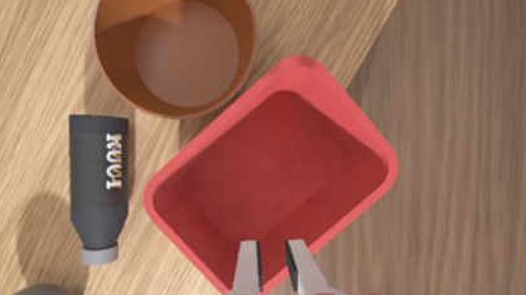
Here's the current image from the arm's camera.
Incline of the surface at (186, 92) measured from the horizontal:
0°
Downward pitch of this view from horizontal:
86°
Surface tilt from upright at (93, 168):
76°
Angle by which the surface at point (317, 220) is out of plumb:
0°
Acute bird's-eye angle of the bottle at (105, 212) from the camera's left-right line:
87°
